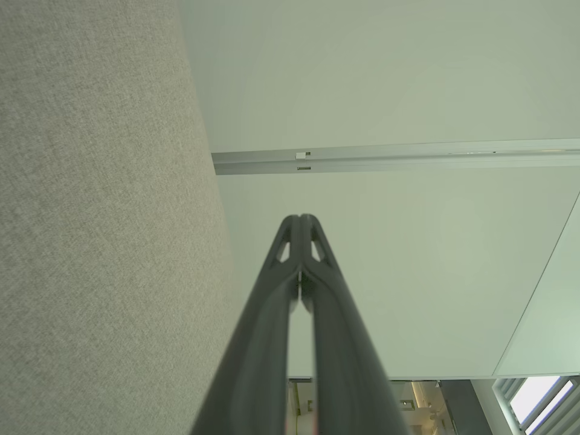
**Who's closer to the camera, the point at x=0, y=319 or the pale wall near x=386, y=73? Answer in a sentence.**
From the camera's viewpoint, the closer of the point at x=0, y=319 and the pale wall near x=386, y=73 is the point at x=0, y=319.

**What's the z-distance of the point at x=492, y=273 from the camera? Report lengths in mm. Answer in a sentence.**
The z-distance from the camera to the point at x=492, y=273 is 886 mm.

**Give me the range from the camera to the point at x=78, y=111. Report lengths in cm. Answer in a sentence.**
The distance between the lens and the point at x=78, y=111 is 17.4 cm.

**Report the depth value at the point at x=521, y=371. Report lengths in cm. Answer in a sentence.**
The point at x=521, y=371 has a depth from the camera of 111.7 cm.

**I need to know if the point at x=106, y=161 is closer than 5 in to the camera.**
no

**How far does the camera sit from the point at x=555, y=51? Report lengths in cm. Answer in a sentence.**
In camera coordinates, the point at x=555, y=51 has a depth of 54.7 cm.

